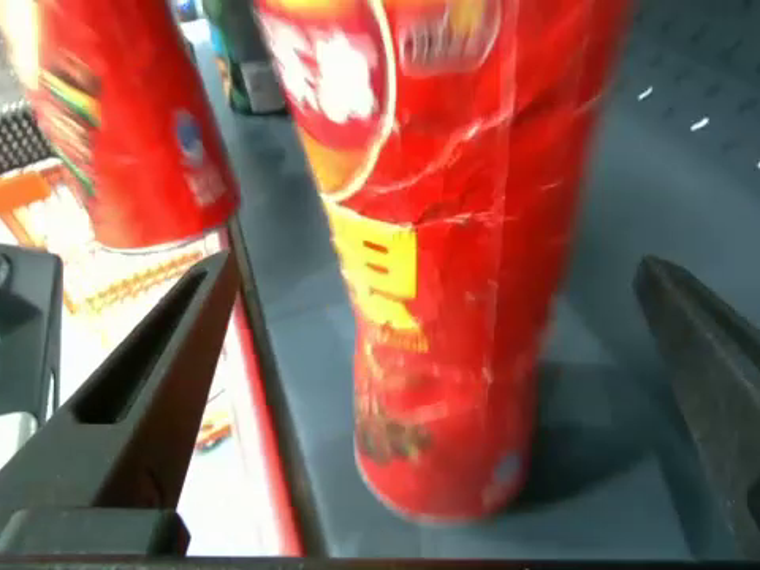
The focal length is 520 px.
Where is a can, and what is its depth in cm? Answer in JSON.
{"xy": [108, 73], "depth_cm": 18.2}
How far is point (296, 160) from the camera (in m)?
0.367
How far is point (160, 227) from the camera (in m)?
0.216
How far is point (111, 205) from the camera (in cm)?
20.9
